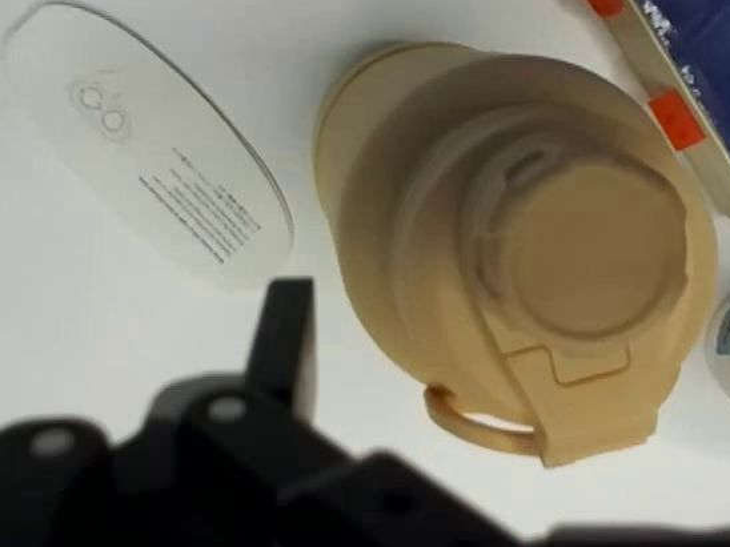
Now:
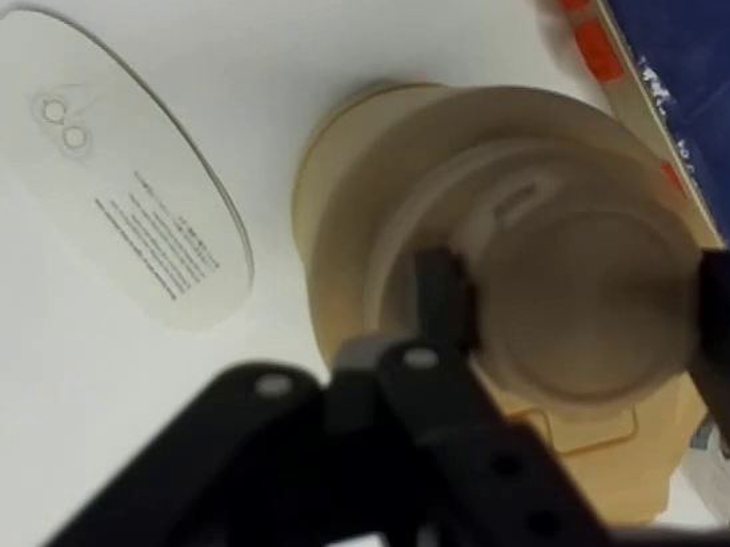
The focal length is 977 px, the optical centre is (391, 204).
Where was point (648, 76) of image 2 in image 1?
[648, 9]
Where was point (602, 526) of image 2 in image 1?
on the gripper
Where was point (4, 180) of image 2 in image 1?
[52, 167]
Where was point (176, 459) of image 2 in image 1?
on the gripper
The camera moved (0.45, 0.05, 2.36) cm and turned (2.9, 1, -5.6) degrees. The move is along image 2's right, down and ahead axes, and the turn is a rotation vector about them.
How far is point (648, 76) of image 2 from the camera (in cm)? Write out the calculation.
Match in image 1: (648, 9)
Lens distortion: small
Corrected for the turn = (648, 9) rotated by (-2.9, -1, 5.6) degrees = (643, 85)
Shift in y = 85 − 76 = 9 px, too small to triangulate
Depth ≈ 37.5 cm
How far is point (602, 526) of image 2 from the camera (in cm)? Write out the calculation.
Match in image 1: it moves with the camera, so can't triangulate
Depth ≈ 9.0 cm
